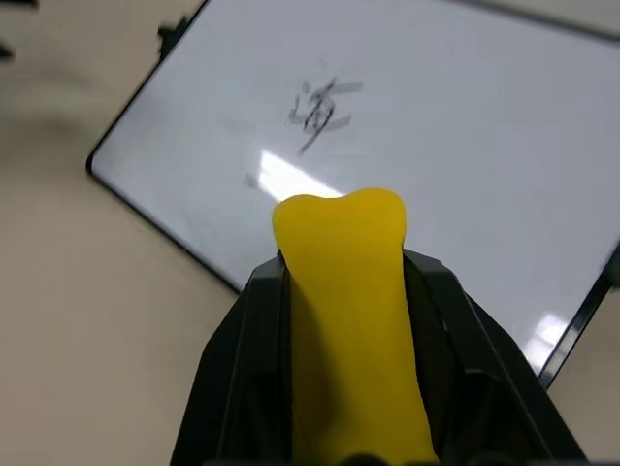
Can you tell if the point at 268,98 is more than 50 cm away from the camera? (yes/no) No.
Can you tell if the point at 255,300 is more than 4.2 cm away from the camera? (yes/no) Yes.
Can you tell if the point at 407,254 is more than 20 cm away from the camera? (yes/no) No.
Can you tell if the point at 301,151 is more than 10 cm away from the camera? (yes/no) Yes.
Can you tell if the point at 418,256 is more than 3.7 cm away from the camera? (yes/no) Yes.
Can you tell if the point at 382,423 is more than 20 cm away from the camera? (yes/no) No.
